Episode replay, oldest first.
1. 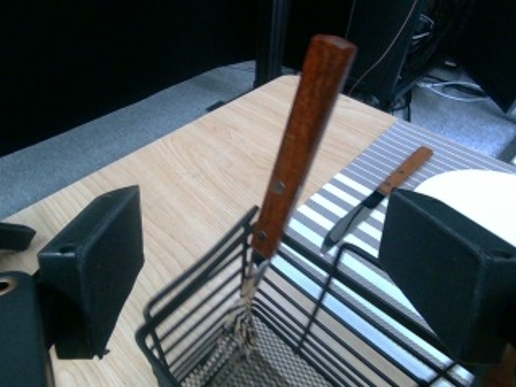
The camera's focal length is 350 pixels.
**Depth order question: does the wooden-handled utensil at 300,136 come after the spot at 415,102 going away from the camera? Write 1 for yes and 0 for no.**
0

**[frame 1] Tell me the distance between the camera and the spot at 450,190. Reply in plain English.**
Around 1.2 feet.

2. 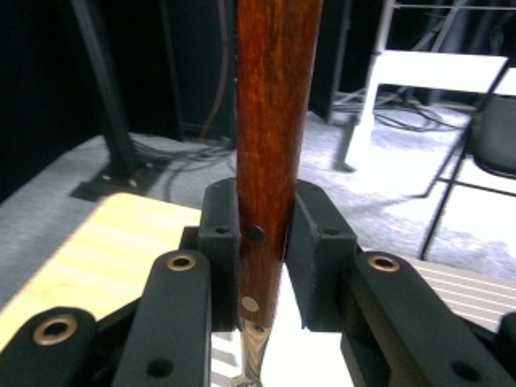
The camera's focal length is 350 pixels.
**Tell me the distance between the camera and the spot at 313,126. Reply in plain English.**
Close to 6.2 feet.

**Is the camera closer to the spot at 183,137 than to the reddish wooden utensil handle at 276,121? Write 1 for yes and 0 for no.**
0

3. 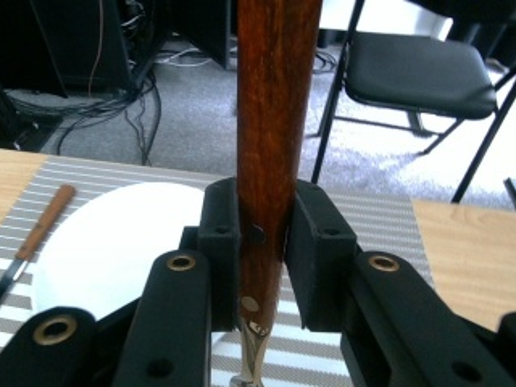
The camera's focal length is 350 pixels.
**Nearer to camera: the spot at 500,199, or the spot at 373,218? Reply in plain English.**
The spot at 373,218 is closest.

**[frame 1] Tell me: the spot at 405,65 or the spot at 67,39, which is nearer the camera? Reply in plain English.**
The spot at 67,39 is nearer the lens.

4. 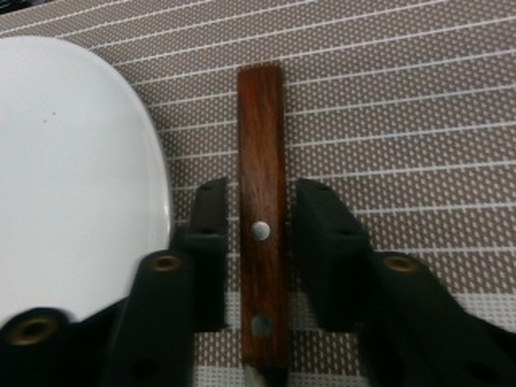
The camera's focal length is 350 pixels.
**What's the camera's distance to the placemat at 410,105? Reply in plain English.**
That's 0.4 feet.

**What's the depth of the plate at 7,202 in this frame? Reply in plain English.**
About 0.5 feet from the camera.

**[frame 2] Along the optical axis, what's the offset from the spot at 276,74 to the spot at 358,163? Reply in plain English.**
Around 5.0 feet, I think.

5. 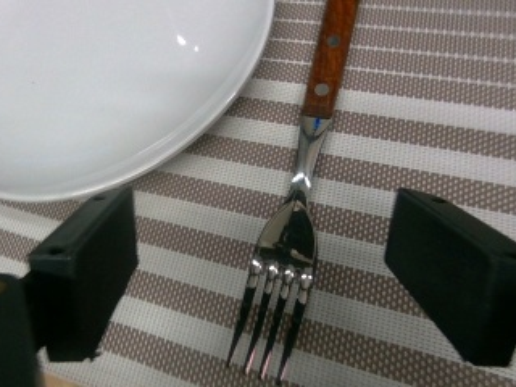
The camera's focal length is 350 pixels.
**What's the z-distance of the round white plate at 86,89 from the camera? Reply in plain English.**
About 0.6 feet.

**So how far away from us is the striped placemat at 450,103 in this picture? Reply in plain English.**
The striped placemat at 450,103 sits about 0.5 feet away.

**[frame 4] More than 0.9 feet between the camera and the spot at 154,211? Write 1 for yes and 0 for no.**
0

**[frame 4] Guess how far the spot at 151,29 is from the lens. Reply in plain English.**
The spot at 151,29 sits about 0.5 feet away.

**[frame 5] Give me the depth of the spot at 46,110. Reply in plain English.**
The camera is 0.6 feet from the spot at 46,110.

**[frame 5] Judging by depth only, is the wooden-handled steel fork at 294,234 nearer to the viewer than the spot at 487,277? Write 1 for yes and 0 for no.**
0

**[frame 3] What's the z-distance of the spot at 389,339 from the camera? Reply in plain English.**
0.2 feet, roughly.

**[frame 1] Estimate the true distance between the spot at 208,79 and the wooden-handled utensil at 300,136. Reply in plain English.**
My estimate is 5.9 feet.

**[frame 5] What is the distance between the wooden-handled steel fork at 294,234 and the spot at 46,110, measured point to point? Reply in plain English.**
About 0.5 feet, straight-line.

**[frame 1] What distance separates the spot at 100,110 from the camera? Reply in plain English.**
Somewhere near 3.9 feet.

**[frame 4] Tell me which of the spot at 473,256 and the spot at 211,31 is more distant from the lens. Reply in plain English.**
That would be the spot at 211,31.

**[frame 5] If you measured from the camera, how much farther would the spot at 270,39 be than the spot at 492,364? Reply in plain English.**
0.3 feet.

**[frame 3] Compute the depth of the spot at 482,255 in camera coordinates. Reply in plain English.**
I'd estimate 1.2 feet.

